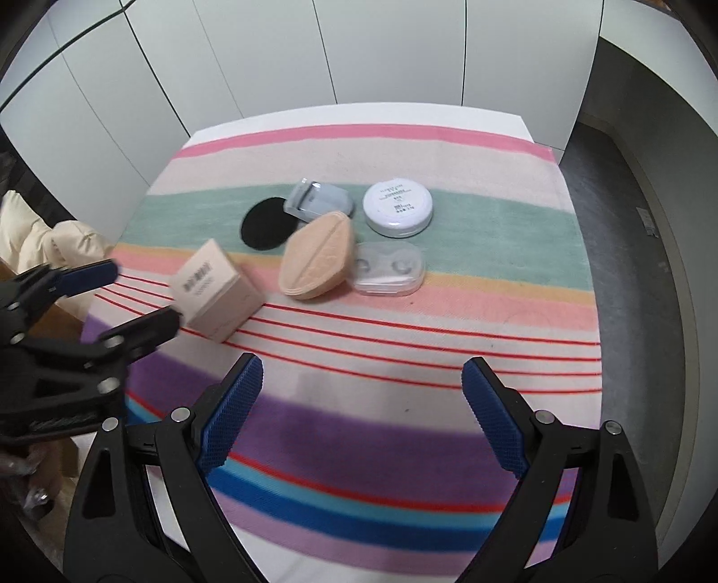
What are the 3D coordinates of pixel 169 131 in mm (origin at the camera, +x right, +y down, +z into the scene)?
(-988, -788, 1016)

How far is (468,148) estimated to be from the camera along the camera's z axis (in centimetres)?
25.8

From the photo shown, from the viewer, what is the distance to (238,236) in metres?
0.241

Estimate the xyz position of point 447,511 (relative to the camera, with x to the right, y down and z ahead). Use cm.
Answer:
(5.3, 14.0, 12.0)

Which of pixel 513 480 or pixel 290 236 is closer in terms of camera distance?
pixel 513 480

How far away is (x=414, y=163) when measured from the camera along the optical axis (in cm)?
25.4

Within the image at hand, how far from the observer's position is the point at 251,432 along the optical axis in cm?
15.9

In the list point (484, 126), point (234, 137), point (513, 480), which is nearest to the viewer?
point (513, 480)

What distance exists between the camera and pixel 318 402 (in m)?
0.165

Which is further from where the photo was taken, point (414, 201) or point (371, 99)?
point (371, 99)

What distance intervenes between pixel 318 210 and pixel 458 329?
0.142 meters

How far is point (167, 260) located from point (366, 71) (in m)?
0.905

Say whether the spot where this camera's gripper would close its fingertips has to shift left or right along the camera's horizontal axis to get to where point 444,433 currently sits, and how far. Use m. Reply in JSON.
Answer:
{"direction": "right", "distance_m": 0.050}

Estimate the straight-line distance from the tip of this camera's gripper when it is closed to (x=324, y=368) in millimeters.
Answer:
56

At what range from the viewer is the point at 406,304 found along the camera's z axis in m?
0.189

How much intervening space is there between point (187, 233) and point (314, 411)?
0.229m

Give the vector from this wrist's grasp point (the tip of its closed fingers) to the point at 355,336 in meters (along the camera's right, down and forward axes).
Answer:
(-0.005, -0.001, 0.053)

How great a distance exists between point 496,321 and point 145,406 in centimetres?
29.8

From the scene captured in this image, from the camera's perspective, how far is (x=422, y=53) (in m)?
0.644

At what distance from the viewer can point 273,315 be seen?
0.198 metres

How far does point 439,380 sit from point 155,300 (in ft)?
0.871

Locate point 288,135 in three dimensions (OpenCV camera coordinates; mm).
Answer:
(-93, -191, 313)

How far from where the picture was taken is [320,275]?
7.02 inches

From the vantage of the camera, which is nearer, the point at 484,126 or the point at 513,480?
the point at 513,480

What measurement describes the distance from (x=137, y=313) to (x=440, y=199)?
0.321 meters

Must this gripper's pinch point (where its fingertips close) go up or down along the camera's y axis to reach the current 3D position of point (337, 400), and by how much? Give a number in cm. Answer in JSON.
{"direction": "down", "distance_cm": 3.8}

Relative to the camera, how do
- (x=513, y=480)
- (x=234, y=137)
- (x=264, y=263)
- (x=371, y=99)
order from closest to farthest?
(x=513, y=480), (x=264, y=263), (x=234, y=137), (x=371, y=99)
